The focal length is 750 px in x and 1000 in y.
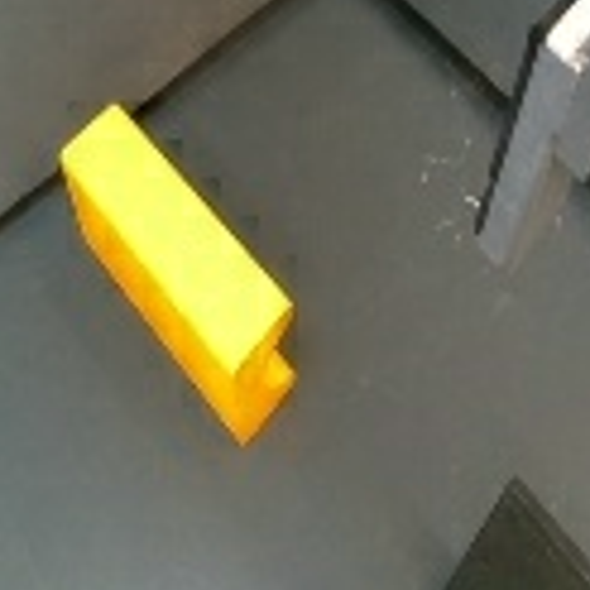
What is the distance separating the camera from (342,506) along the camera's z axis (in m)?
0.28

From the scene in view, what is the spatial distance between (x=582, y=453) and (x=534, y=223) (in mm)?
177

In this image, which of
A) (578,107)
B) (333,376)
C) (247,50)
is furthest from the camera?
(247,50)

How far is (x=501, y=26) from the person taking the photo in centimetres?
34.4

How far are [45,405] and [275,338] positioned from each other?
0.327 ft

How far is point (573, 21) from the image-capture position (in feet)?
0.36

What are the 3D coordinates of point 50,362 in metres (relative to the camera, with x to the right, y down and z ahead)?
(-0.099, 0.020, 0.305)

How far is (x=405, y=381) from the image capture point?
0.30m

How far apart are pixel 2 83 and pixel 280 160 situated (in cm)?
12.5

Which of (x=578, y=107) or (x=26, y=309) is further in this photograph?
(x=26, y=309)

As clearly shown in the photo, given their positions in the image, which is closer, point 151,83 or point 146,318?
point 146,318

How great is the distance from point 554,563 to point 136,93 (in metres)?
0.23

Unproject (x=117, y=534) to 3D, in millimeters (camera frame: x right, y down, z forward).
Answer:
(-64, 64, 278)

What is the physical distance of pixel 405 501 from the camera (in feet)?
0.92

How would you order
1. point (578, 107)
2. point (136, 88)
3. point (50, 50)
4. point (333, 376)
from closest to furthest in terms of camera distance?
point (578, 107) → point (333, 376) → point (50, 50) → point (136, 88)

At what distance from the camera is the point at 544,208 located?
0.426 feet

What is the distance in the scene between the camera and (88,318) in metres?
0.31

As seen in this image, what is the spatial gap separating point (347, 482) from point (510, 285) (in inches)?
3.72

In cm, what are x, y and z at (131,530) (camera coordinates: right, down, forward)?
(-5.9, 6.3, 27.9)

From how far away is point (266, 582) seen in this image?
27.1cm

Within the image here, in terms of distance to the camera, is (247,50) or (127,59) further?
(247,50)

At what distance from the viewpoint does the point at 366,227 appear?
1.076 ft
